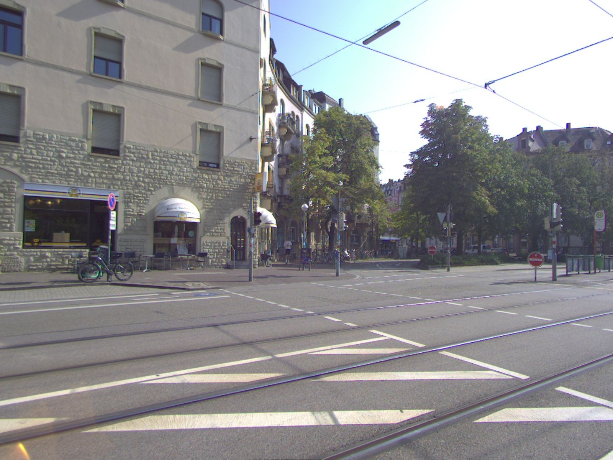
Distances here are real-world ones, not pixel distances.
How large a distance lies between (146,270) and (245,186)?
7.27m

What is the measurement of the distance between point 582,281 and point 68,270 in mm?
21528

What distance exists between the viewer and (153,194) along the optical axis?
59.6ft

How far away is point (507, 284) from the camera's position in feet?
46.9

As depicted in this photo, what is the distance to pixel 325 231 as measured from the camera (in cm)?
4537

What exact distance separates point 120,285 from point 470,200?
88.6 ft

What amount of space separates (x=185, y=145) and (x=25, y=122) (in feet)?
22.1

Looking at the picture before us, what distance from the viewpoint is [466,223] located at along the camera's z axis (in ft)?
124

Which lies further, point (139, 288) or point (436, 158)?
point (436, 158)

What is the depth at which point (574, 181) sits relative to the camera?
42.5 meters

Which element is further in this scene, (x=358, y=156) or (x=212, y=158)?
(x=358, y=156)

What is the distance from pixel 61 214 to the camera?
20421 millimetres

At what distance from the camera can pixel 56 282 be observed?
12.3 m

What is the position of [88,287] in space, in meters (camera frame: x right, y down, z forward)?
(-7.13, 1.81, 12.01)

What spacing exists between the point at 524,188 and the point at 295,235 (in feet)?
69.6

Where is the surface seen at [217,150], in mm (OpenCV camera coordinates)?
(-4813, -4108, 20226)

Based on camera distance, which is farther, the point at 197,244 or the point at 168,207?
the point at 197,244

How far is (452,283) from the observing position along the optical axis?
14425 mm

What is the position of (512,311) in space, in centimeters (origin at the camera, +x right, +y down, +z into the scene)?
(446, 169, 838)

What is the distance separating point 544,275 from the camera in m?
18.3

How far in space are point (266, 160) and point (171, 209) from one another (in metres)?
12.7

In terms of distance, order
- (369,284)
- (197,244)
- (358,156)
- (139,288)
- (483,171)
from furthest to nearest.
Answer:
(358,156), (483,171), (197,244), (369,284), (139,288)

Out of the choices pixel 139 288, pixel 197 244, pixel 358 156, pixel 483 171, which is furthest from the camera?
pixel 358 156
